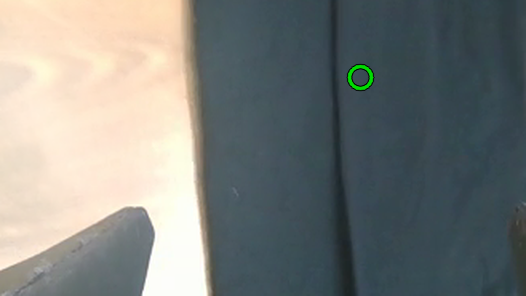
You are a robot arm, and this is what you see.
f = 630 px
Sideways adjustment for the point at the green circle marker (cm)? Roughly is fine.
right 2 centimeters
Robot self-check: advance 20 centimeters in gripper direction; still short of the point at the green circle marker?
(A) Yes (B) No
(B) No
